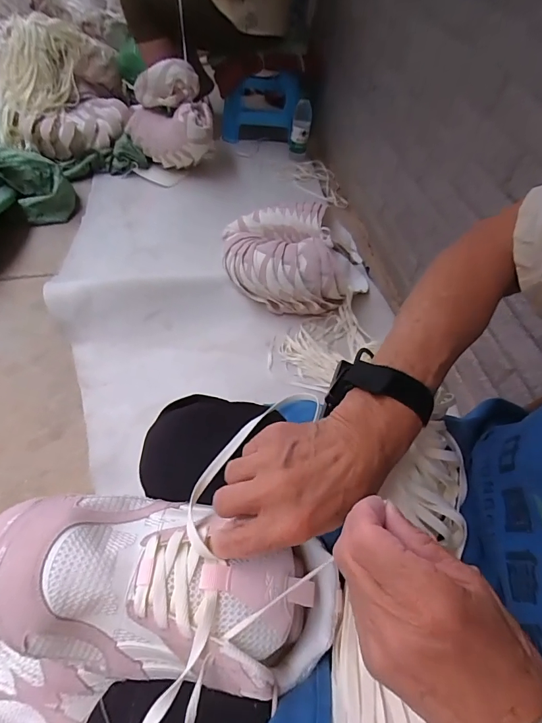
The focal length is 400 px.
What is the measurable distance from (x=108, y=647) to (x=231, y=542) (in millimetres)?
113

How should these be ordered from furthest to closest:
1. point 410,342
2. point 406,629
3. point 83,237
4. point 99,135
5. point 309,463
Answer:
point 99,135
point 83,237
point 410,342
point 309,463
point 406,629

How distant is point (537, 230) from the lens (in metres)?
0.271

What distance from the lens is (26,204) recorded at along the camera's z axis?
1.220 meters

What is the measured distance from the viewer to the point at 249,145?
1.586 meters

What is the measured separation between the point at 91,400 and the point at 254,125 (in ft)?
4.280

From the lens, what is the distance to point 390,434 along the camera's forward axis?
26.4 cm

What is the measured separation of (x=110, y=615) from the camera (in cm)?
26.8

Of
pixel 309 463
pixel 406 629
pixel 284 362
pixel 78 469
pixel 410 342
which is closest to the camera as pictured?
pixel 406 629

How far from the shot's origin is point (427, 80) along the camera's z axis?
822 millimetres

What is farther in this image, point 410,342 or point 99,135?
point 99,135

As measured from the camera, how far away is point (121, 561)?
269 millimetres

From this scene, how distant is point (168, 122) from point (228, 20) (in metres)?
0.391

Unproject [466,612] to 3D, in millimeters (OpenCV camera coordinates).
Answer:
(84, 108, 171)

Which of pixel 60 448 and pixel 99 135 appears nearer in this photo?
pixel 60 448

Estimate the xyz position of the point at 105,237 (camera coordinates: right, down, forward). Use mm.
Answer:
(-503, -380, 1228)

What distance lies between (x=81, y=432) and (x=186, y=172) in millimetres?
1037

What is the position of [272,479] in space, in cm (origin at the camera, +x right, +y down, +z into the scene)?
(0.2, 7.2, 24.5)

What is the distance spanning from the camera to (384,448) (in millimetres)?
262

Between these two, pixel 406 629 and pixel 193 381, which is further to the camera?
pixel 193 381

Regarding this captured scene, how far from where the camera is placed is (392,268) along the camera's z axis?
1.101 meters

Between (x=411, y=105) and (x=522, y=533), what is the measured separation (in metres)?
0.959

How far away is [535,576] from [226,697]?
8.46 inches
